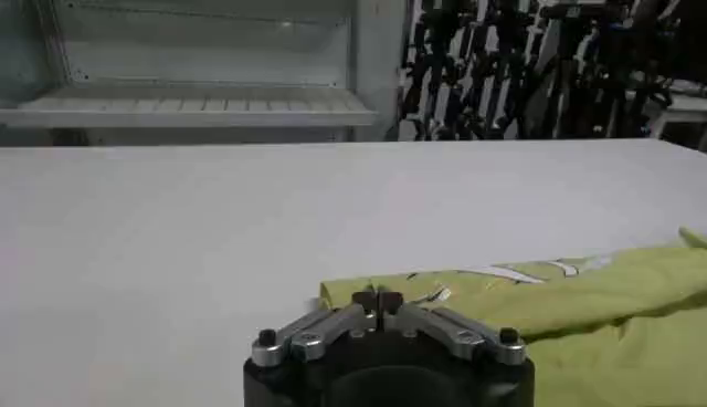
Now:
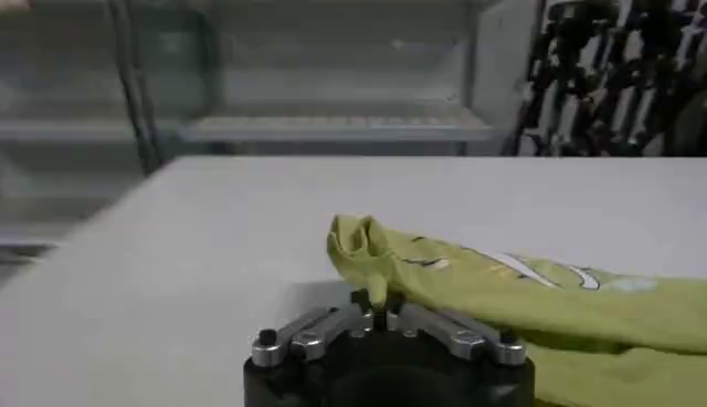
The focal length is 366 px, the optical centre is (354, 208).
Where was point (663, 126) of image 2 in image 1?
[518, 112]
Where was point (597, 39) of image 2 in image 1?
[462, 31]
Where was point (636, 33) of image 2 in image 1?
[493, 28]
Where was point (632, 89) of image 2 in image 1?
[493, 78]
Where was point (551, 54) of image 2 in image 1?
[426, 43]
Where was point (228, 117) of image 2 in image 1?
[74, 100]
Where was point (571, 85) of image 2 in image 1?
[444, 73]
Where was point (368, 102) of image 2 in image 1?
[249, 85]
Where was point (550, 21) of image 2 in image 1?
[423, 11]
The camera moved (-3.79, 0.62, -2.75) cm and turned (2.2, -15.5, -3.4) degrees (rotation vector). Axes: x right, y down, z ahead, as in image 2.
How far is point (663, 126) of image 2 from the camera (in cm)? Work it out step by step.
In image 1: (518, 112)
Lens distortion: small
Corrected for the turn = (518, 112) rotated by (-2.2, 15.5, 3.4) degrees = (661, 125)
Shift in x = 661 - 663 = -2 px, too small to triangulate
Depth by eye ≈ 125.5 cm
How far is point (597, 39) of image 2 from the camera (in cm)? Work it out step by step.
In image 1: (462, 31)
Lens distortion: small
Corrected for the turn = (462, 31) rotated by (-2.2, 15.5, 3.4) degrees = (591, 37)
Shift in x = 591 - 597 = -6 px, too small to triangulate
Depth by eye ≈ 98.7 cm
